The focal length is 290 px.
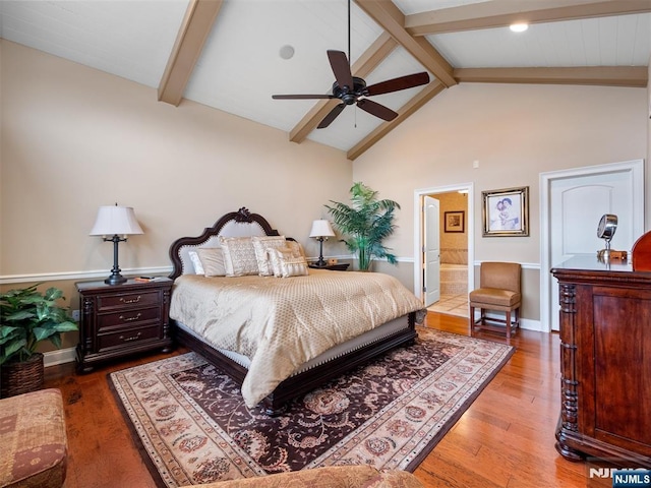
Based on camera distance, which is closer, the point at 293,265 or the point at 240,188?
the point at 293,265

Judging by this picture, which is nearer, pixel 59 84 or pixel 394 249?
pixel 59 84

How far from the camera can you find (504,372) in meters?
2.74

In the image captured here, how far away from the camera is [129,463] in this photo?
65.1 inches

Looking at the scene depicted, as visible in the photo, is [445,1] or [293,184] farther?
[293,184]

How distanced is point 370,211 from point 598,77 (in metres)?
3.47

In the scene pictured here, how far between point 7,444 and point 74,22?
349 centimetres

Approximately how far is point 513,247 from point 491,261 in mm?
344

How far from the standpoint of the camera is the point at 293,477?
731mm

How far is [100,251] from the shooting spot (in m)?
3.27

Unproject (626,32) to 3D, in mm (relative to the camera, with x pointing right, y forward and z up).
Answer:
(2752, 2691, 1942)

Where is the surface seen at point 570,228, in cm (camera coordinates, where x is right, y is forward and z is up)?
(317, 381, 20)

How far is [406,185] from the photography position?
534cm

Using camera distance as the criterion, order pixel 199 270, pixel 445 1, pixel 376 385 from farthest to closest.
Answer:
1. pixel 199 270
2. pixel 445 1
3. pixel 376 385

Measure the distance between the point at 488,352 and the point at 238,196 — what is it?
3.84m

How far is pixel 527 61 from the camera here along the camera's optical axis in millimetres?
3629

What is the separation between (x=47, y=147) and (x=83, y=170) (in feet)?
1.10

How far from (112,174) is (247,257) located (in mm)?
1769

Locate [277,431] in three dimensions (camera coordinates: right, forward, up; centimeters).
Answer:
(-31, 190, -122)

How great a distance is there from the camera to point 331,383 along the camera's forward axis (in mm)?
2520

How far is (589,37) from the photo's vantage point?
2904 mm

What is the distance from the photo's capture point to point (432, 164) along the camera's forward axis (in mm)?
4980

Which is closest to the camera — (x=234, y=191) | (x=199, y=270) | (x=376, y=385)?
(x=376, y=385)
